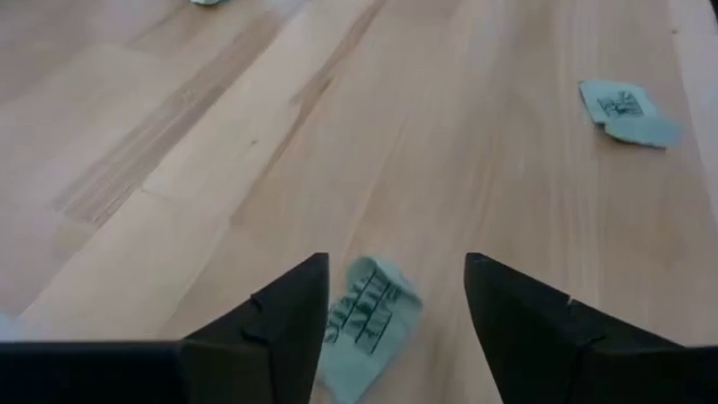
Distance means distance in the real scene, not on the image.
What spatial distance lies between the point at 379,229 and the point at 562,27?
0.666ft

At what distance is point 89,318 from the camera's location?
0.123m

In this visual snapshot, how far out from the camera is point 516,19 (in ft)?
0.806

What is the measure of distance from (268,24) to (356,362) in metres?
0.210

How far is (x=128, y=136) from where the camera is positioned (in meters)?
0.172

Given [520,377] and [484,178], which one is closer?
[520,377]

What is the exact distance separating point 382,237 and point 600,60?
0.186m

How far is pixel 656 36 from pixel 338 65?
8.31 inches

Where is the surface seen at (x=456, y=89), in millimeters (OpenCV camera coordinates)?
(53, -61, 200)

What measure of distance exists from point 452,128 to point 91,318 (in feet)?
0.551

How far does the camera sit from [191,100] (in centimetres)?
18.8

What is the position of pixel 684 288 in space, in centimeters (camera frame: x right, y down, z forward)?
(12.2, 3.2, 13.5)

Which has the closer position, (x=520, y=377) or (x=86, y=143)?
(x=520, y=377)

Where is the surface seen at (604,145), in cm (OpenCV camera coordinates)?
(12.0, -2.8, 17.7)

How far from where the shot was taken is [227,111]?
7.25 inches

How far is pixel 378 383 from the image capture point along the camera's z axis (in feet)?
0.374

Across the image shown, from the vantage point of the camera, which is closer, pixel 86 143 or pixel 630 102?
pixel 86 143

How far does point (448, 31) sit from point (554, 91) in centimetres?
7.7

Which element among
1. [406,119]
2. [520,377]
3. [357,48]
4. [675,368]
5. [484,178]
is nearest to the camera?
[675,368]

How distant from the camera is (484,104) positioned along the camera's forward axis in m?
0.193

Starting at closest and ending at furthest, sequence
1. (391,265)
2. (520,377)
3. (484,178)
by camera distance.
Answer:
(520,377) → (391,265) → (484,178)

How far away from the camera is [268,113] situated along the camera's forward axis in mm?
184

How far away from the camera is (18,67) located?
0.199m
